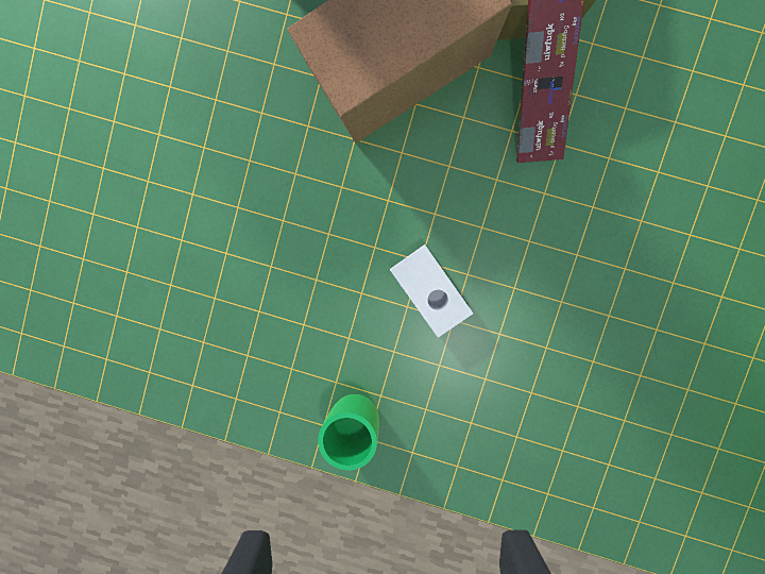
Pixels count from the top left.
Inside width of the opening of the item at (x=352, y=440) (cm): 4.2 centimetres
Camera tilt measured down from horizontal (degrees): 84°
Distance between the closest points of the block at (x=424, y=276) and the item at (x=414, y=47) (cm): 11.4 centimetres
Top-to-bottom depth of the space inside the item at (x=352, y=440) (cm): 5.1 centimetres
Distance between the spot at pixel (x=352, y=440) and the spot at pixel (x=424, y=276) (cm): 17.4 centimetres
